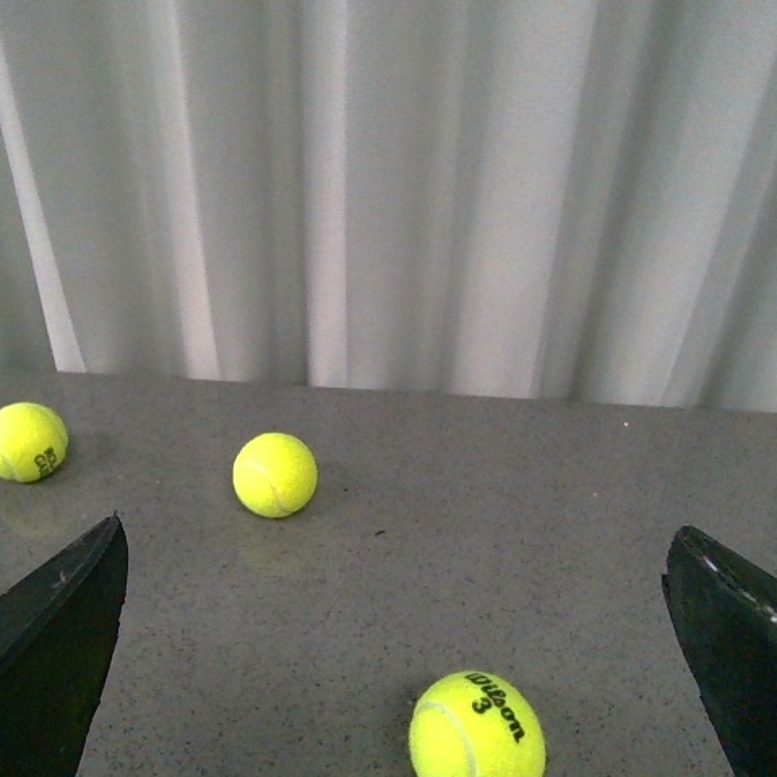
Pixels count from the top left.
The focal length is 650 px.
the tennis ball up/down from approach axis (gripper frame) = Down by 22.2 cm.
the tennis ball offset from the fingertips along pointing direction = 10.9 cm.
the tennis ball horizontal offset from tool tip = Right by 6.1 cm.
